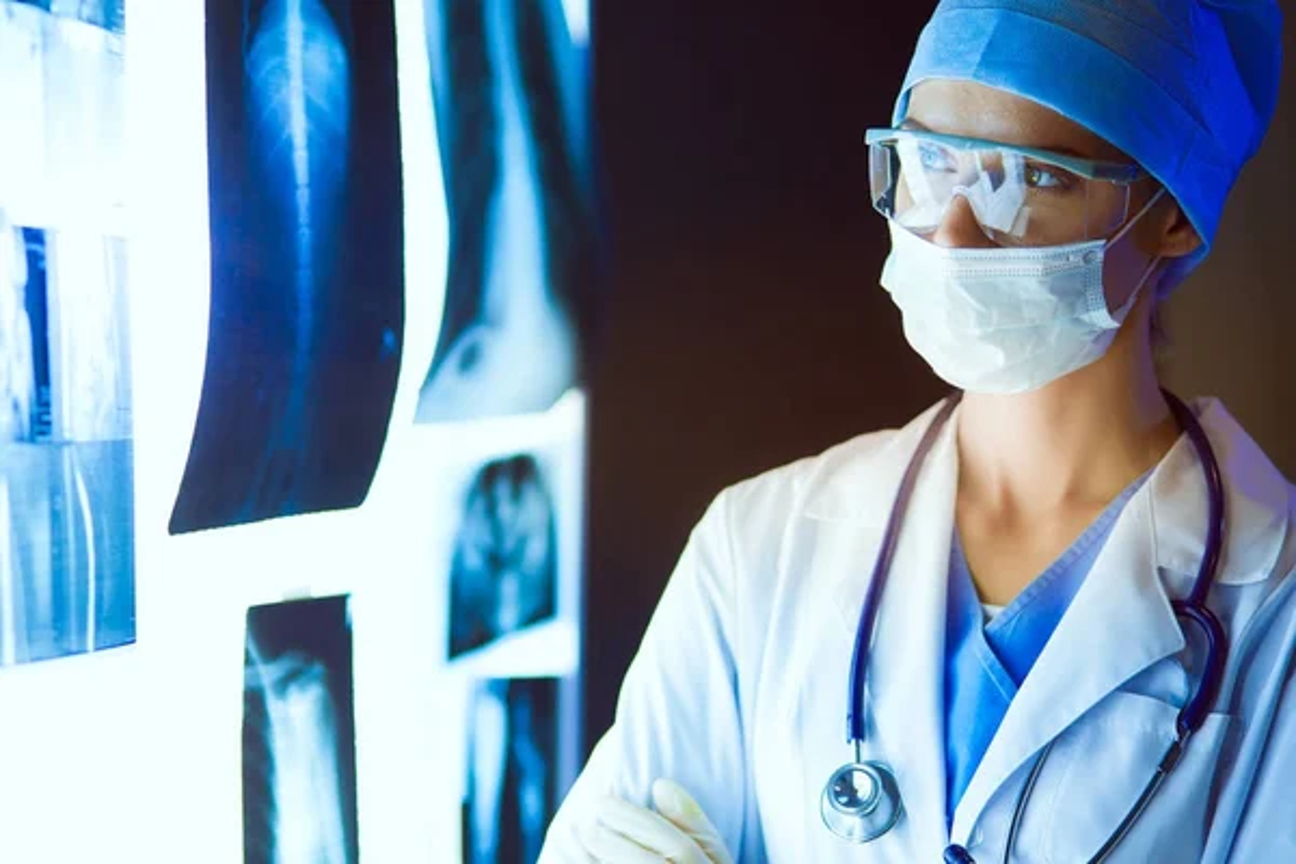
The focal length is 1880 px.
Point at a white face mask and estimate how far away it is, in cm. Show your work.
Position in the image: (1005, 309)
Edges: (897, 305), (1128, 312)
Span in the image = √((1128 − 897)² + (312 − 305)²) = 231 px
Physical span ≈ 13.4 cm
Depth = focal length × physical span ÷ span in the image = 1880 × 13.4 ÷ 231 = 109.1 cm
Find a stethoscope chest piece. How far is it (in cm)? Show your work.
Position in the image: (860, 802)
Edges: (828, 828), (895, 776)
Span in the image = √((895 − 828)² + (828 − 776)²) = 85 px
Physical span ≈ 4.7 cm
Depth = focal length × physical span ÷ span in the image = 1880 × 4.7 ÷ 85 = 104.0 cm
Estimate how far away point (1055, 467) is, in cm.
114.8
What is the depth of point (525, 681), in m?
1.291
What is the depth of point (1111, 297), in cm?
110.0
